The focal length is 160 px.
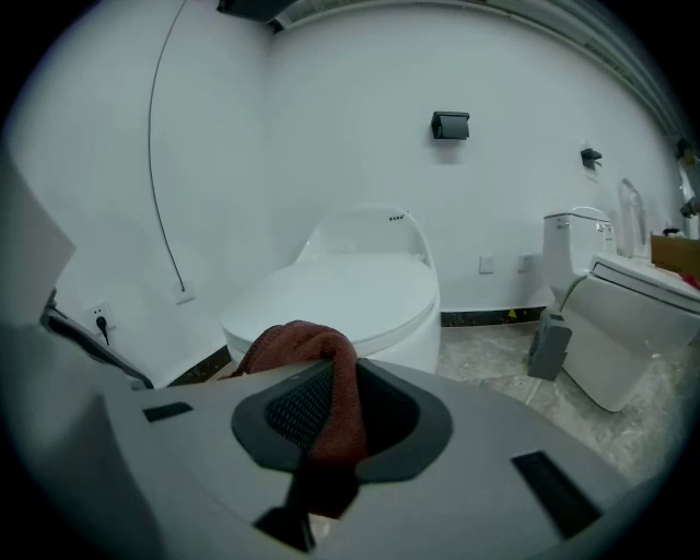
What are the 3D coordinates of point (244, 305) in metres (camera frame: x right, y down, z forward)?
(-0.144, 0.037, 0.203)

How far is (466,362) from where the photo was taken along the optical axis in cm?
56.5

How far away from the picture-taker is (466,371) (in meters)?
0.519

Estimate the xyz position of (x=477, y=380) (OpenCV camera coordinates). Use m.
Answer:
(0.478, 0.378, 0.465)

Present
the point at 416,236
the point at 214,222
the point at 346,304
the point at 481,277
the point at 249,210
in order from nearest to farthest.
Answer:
the point at 346,304 < the point at 416,236 < the point at 214,222 < the point at 481,277 < the point at 249,210

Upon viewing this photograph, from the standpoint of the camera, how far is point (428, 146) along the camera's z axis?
0.656 meters

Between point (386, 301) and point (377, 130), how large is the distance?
3.185 ft

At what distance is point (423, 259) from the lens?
41.8cm

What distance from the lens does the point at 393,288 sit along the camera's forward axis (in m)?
0.209

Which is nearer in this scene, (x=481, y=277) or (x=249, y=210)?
(x=481, y=277)

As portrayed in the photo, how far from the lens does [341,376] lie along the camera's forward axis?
9.7 cm

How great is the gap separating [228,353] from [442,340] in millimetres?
1064

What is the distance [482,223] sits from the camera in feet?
2.232

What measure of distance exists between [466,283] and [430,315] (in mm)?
798

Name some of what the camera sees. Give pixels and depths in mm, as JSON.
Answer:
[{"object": "toilet", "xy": [350, 296], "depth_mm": 198}, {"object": "dark red ribbed cloth", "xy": [294, 345], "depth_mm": 108}]

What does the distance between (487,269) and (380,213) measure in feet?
2.220

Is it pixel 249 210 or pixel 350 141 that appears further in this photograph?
pixel 249 210

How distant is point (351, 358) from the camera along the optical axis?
0.100 m
